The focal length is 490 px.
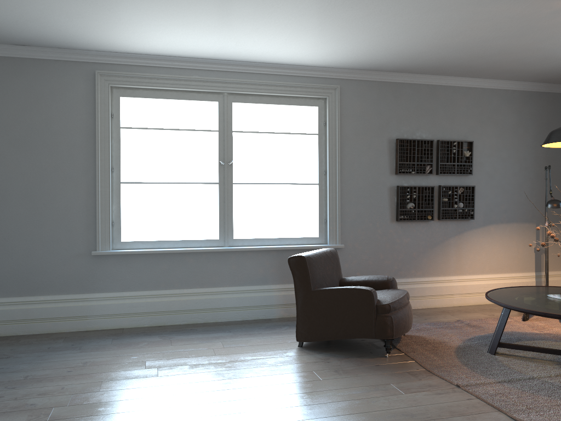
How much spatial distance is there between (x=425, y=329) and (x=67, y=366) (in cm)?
314

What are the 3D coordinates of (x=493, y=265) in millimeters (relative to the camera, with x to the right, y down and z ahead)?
(2639, 720, 6009)

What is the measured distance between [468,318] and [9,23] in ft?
17.0

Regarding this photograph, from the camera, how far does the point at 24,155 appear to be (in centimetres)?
467

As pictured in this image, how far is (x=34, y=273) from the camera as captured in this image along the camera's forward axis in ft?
15.4

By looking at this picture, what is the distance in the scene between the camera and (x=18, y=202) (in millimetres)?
4653

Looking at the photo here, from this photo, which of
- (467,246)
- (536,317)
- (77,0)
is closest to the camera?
(77,0)

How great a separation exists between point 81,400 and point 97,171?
2414 millimetres

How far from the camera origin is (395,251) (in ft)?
18.6

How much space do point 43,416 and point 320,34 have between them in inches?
141

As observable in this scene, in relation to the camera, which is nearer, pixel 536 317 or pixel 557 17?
pixel 557 17

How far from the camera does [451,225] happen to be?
19.2 ft

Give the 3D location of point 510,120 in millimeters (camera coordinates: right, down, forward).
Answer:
(2880, -1087, 6073)

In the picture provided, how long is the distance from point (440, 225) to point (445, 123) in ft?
4.00

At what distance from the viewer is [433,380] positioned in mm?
3359

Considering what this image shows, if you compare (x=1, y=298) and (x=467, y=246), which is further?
(x=467, y=246)

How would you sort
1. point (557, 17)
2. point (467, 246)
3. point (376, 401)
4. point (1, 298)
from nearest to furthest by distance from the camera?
point (376, 401), point (557, 17), point (1, 298), point (467, 246)

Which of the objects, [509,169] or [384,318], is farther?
[509,169]

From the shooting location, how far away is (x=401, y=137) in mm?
5685

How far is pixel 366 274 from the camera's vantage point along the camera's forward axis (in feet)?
18.3

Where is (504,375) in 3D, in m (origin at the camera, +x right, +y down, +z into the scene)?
(1.58, 1.18, 3.41)

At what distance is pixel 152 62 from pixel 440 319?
4.02 meters

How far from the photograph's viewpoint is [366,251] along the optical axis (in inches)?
219
